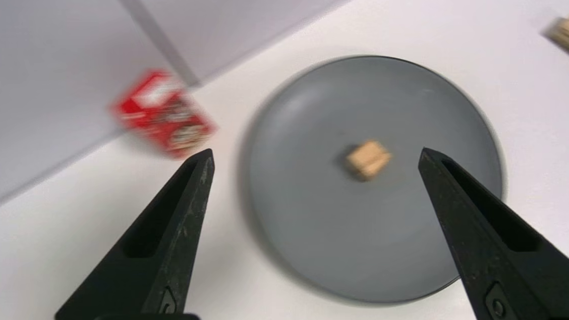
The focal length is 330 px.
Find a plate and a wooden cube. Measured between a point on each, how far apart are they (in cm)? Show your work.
Plate: pixel (351, 229), depth ≈ 29.7 cm
Wooden cube: pixel (369, 158), depth ≈ 28.8 cm
Offset across the image ≈ 6.7 cm
Depth offset = 29.7 - 28.8 = 0.9 cm
Total distance = √(offset across the image² + depth offset²) = √(6.7² + 0.9²) = 6.8 cm
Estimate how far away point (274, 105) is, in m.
0.335
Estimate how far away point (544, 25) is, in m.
0.335
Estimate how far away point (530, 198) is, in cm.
28.9
